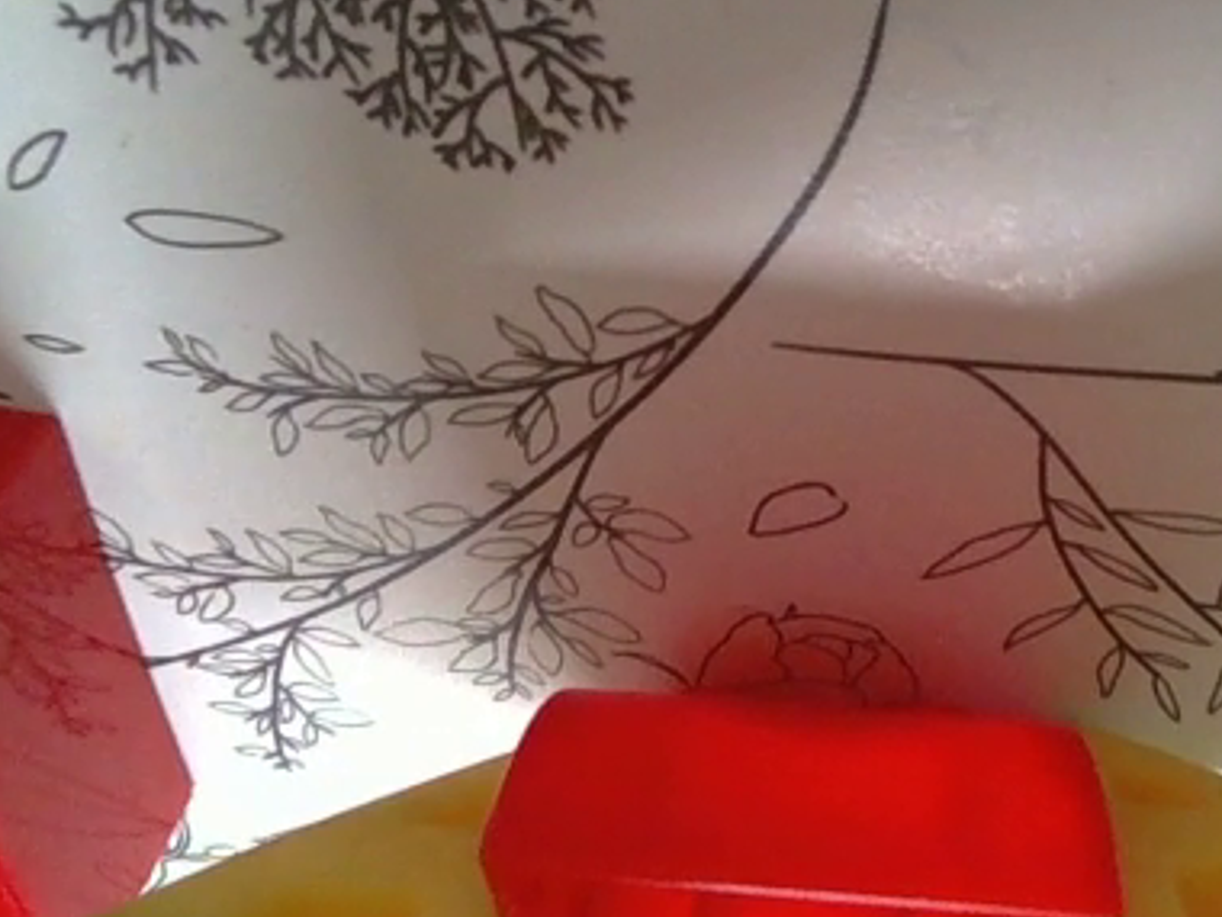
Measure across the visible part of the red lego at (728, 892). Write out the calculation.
Real span ≈ 3.4 cm
Edge pixels: (493, 892), (1120, 892)
Apparent span = 1120 - 493 = 627 px
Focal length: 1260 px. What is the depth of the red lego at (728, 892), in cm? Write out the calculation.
Depth = focal length * real span / apparent span = 1260 * 3.4 / 627 = 6.8 cm
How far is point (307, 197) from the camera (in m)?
0.07
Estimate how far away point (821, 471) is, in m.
0.08
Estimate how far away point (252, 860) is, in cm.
7.2
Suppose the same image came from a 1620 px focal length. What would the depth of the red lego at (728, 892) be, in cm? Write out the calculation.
Depth = focal length * real span / apparent span = 1620 * 3.4 / 627 = 8.8 cm
